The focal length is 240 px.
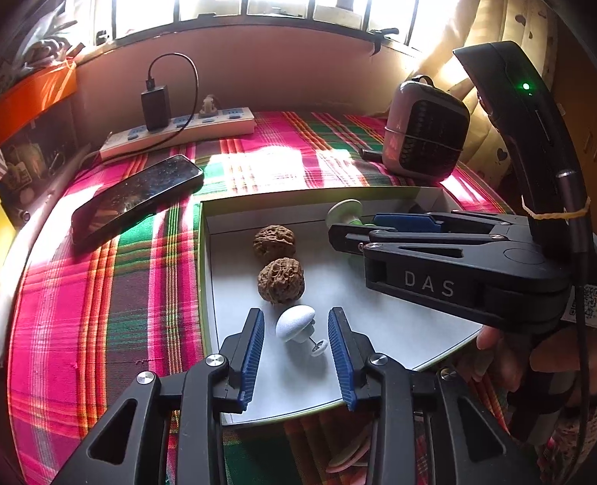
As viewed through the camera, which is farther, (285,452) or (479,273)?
(285,452)

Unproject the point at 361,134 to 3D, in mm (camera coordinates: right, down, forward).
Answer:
(116, -200, 394)

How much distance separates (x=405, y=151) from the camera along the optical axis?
26.1cm

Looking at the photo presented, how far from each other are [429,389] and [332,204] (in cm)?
16.2

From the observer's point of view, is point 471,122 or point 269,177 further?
point 471,122

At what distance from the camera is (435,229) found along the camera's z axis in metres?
0.142

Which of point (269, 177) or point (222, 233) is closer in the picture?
point (222, 233)

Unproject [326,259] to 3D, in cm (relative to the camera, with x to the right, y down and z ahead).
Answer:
(2.1, 1.3, 18.2)

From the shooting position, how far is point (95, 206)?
0.609 feet

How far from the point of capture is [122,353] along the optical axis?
0.368 ft

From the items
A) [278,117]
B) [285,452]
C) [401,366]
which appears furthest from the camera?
[278,117]

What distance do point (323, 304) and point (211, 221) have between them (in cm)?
10.5

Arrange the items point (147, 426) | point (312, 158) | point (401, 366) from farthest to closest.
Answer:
point (312, 158) > point (401, 366) > point (147, 426)

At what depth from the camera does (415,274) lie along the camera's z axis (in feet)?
0.249

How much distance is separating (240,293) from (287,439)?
0.099 meters

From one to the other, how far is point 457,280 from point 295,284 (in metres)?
0.091

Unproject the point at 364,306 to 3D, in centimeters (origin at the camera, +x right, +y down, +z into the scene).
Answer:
(4.7, 4.5, 15.8)

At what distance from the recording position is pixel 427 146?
0.826ft

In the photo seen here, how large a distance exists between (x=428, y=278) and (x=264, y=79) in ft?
1.663

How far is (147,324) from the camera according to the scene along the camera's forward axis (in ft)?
0.427

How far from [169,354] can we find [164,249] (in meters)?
0.088

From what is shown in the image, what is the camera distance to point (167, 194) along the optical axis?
0.210 metres

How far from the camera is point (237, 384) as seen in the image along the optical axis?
2.70 inches
